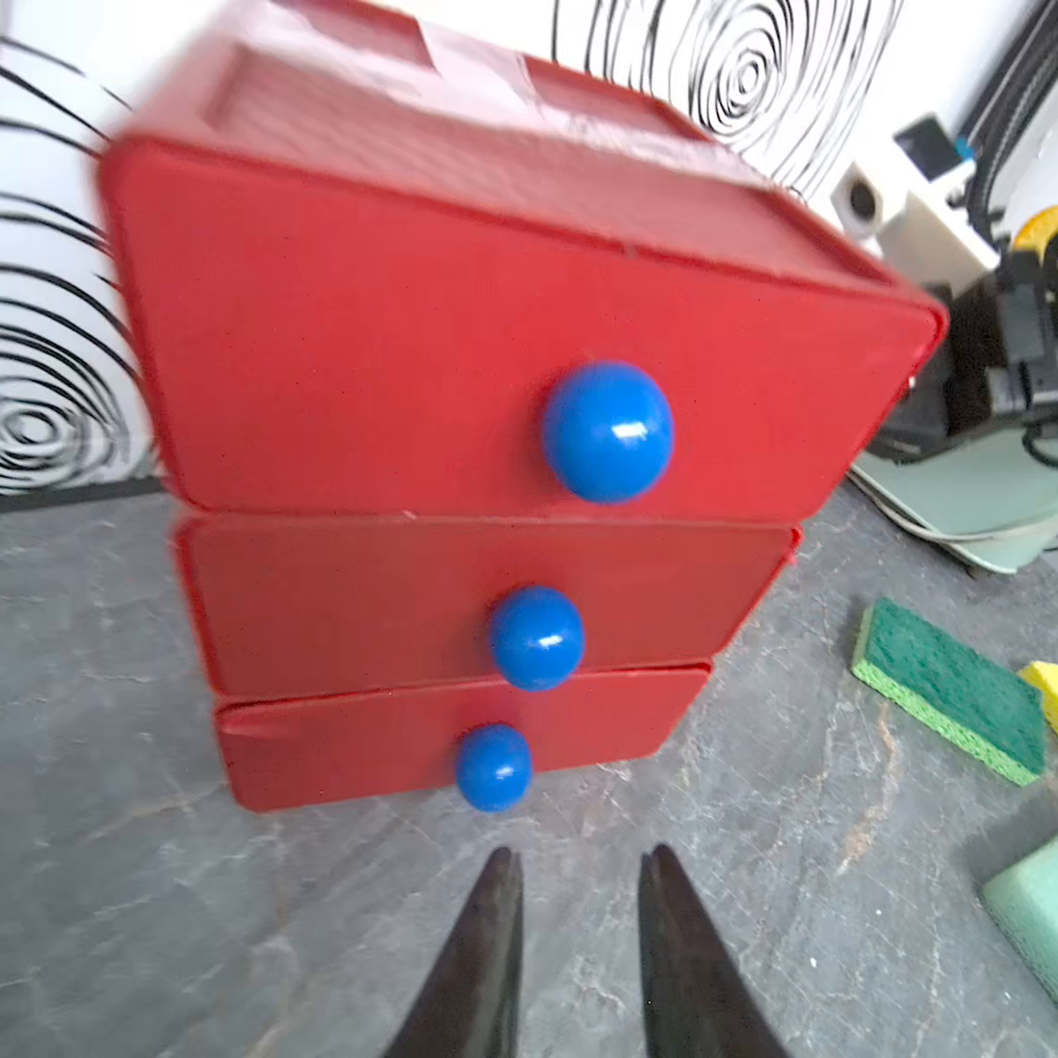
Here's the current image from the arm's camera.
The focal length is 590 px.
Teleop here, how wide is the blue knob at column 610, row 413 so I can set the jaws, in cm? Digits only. 3
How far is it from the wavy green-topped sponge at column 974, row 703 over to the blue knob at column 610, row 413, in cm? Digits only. 36
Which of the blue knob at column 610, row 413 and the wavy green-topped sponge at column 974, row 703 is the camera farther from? wavy green-topped sponge
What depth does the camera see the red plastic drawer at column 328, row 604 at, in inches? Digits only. 6
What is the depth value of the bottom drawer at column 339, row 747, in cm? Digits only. 21
